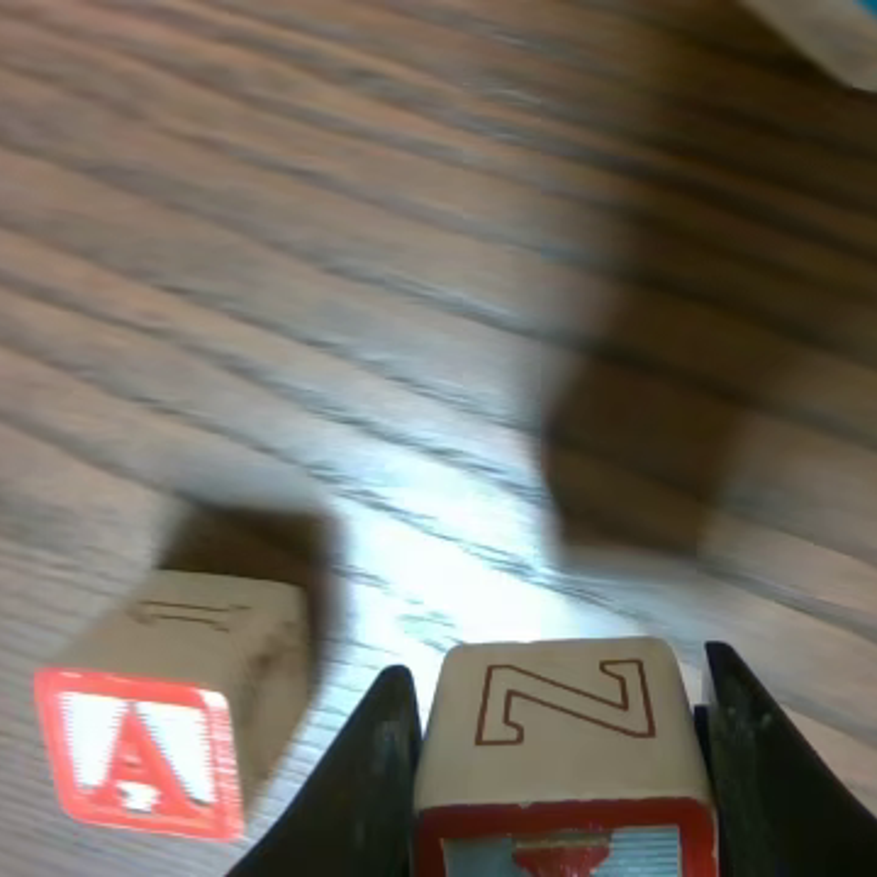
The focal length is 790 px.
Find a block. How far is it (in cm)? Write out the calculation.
Pixel: (176, 690)
Edges: (34, 686), (297, 717)
Apparent span = sqrt((297 - 34)**2 + (717 - 686)**2) = 265 px
Physical span ~ 4.1 cm
Distance = focal length * physical span / apparent span = 790 * 4.1 / 265 = 12.2 cm
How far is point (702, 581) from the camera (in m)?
0.130
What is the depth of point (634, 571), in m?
0.131
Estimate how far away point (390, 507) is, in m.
0.133
